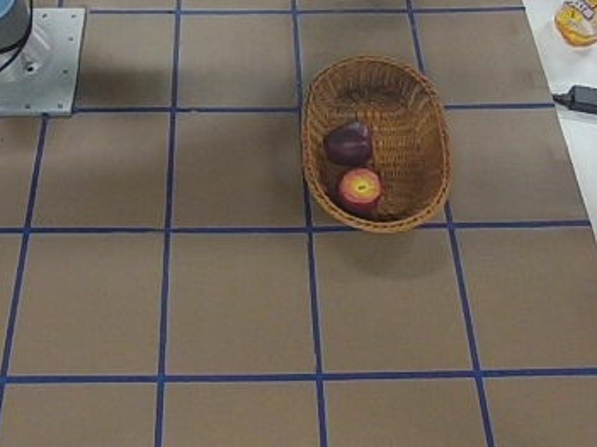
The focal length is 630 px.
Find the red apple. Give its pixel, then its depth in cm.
(361, 189), 100.9 cm
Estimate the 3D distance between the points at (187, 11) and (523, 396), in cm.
91.3
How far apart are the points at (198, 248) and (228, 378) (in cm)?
21.0
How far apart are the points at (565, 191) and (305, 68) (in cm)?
51.1
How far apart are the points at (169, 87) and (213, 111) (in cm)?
10.1
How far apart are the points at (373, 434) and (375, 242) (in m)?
0.295
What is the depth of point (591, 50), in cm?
133.8
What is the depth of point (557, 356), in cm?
95.5
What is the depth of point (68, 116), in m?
1.178
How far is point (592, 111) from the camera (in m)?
1.262
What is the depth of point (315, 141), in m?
1.081
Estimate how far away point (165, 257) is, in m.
1.038
